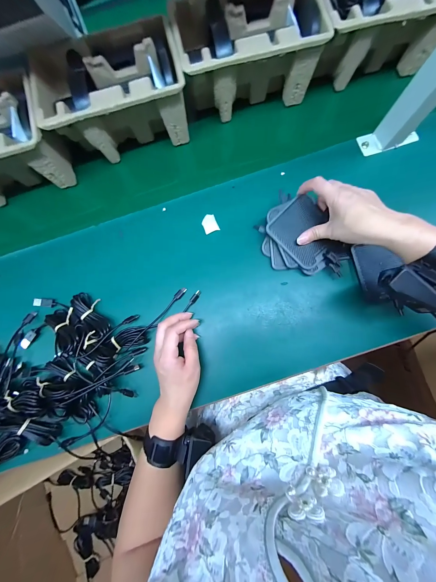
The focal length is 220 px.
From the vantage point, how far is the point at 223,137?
46.1cm

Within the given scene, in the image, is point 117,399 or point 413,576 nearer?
point 413,576

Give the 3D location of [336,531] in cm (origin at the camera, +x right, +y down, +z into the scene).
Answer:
(7.6, 15.4, 14.1)

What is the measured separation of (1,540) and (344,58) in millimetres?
1151

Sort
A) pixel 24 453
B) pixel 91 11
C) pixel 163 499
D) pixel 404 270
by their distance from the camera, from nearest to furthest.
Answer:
pixel 404 270 → pixel 163 499 → pixel 24 453 → pixel 91 11

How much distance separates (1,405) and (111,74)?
53.4cm

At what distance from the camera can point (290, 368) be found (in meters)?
0.344

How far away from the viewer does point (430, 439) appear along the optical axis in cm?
16.6

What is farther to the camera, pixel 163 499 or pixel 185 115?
pixel 185 115

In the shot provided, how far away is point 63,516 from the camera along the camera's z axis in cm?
56.1

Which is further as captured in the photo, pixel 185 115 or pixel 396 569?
pixel 185 115

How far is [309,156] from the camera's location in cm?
40.6

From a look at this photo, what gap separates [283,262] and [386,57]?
0.431 m

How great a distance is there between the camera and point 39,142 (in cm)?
33.0

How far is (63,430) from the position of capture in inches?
13.31

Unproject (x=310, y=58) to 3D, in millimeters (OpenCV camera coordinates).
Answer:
(144, -362, 343)

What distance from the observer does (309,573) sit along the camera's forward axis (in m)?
0.129

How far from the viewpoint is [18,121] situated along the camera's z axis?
328 millimetres

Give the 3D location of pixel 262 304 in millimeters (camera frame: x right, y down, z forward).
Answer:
(72, 22, 361)

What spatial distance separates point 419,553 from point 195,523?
0.520ft

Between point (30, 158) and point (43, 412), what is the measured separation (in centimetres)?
38.3

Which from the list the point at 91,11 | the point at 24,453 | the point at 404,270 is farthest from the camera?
the point at 91,11

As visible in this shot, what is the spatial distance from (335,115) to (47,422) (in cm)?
74.9
